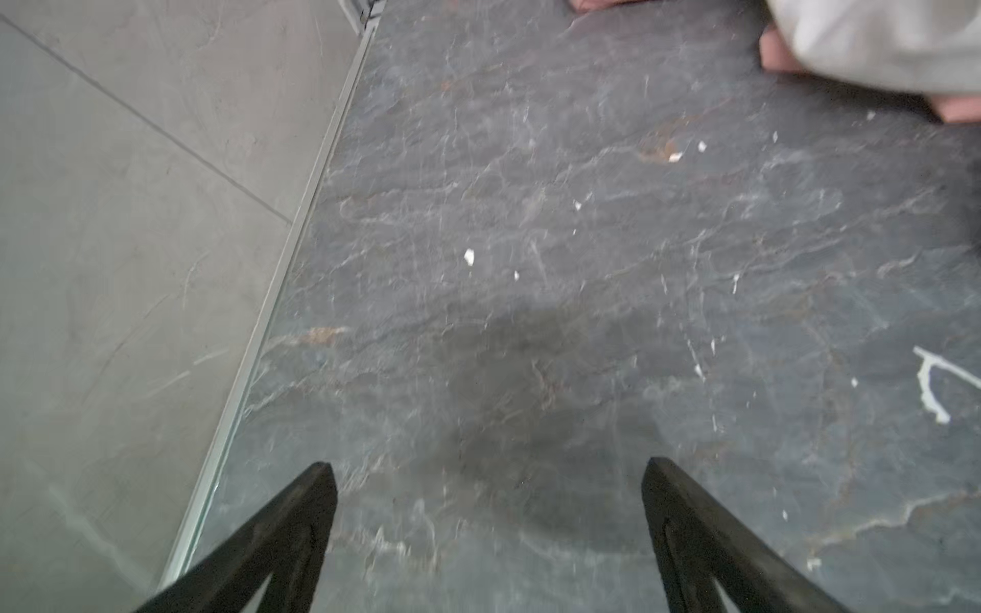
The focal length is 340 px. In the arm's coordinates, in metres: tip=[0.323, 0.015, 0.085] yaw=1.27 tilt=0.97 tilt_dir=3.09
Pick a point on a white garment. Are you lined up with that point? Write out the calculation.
White garment: at (843, 41)
Going straight down, the gripper lands at: (541, 483)
Gap right in the picture ≈ 0.156 m
Gap up in the picture ≈ 0.163 m
Picture right, in the arm's axes = (cos(yaw), sin(yaw)) = (cos(1.27), sin(1.27)) = (0.296, 0.955)
Picture up, in the arm's axes = (-sin(yaw), cos(yaw)) = (-0.955, 0.296)
Move = gap right * picture right + gap up * picture up = 0.156 * (0.296, 0.955) + 0.163 * (-0.955, 0.296) = (-0.109, 0.197) m
Goal = tip + move = (0.323, 0.015) + (-0.109, 0.197) = (0.214, 0.212) m
Length of the move = sqrt((-0.109)^2 + 0.197^2) = 0.225 m
Lined up (within 0.02 m)? 0.225 >= 0.02, so no
